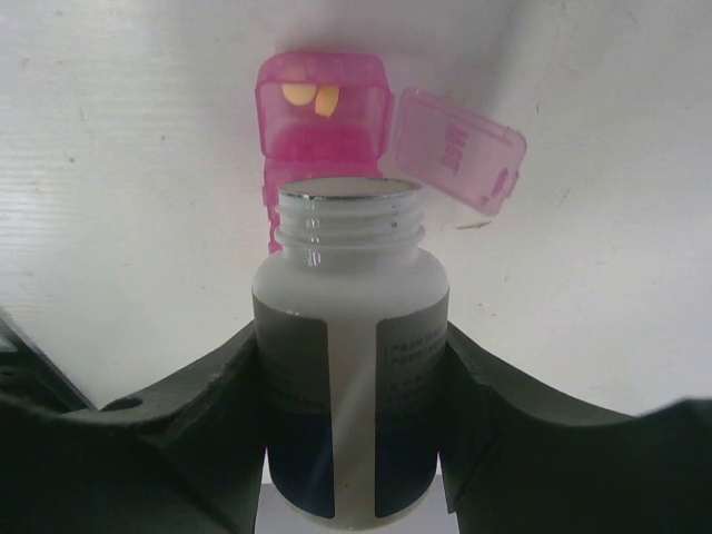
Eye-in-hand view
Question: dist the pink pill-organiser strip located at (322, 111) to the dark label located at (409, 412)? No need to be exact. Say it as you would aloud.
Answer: Nine centimetres

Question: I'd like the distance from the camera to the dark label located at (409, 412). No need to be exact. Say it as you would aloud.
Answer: Ten centimetres

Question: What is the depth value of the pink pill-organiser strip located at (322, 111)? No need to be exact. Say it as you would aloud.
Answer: Twelve centimetres

